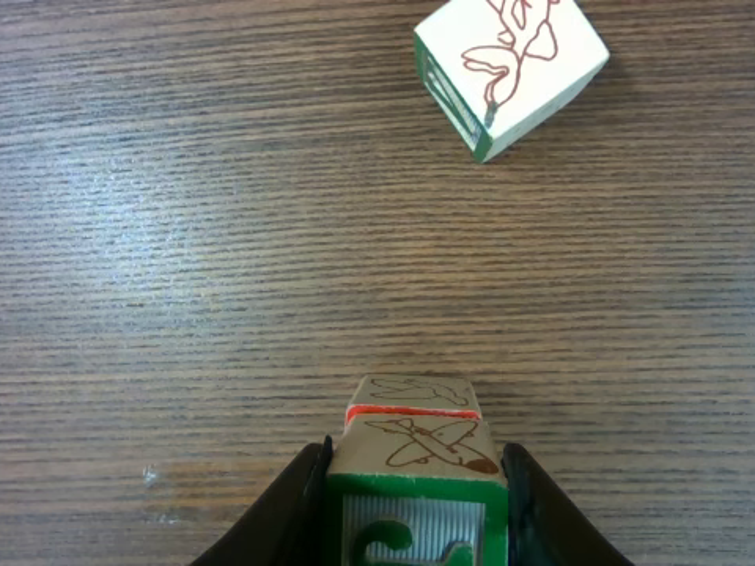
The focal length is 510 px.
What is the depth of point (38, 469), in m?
0.15
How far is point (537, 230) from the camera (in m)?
0.14
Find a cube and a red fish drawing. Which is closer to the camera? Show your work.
Cube: pixel (414, 478), depth ≈ 8.0 cm
Red fish drawing: pixel (526, 38), depth ≈ 10.6 cm
Comparison: 8.0 < 10.6
Closer: cube
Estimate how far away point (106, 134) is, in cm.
14.3
